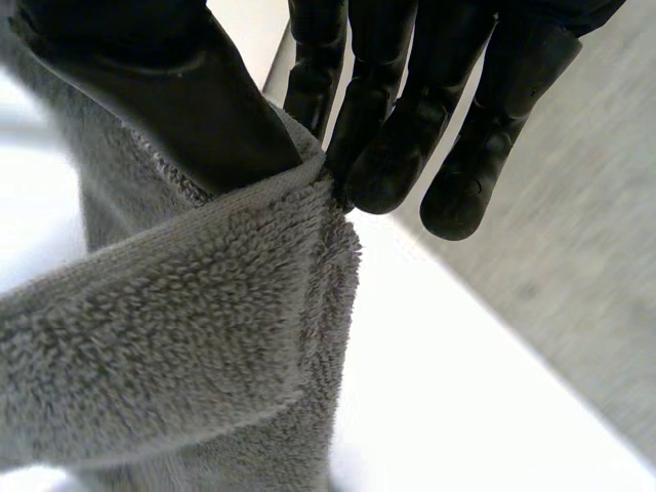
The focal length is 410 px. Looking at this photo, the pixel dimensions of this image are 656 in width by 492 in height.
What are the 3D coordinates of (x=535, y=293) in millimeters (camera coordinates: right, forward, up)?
(336, 639, -81)

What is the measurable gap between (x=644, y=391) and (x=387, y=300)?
1.223 feet

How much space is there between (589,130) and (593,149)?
27mm

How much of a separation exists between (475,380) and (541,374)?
0.518 ft

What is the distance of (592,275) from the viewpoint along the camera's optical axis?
0.58 metres

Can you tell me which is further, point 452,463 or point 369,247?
point 369,247

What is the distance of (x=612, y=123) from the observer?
0.55 meters

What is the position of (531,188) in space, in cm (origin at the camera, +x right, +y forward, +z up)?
(32.4, 62.8, 8.5)

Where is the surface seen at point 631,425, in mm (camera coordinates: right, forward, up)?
(435, 566, -260)

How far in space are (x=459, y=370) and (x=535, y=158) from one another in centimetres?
34.6

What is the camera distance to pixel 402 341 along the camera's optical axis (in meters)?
0.52

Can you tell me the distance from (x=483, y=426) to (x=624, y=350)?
0.26 meters

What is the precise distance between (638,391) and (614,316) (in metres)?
0.11

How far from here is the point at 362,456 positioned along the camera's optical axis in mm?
377

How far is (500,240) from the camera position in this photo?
0.67 meters

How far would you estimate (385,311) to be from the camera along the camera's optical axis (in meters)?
0.55

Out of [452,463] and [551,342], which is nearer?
[452,463]

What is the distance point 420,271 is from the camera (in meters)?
0.68

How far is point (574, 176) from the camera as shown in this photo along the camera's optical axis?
586 mm

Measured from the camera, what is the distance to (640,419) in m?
0.56

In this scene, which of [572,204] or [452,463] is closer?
[452,463]
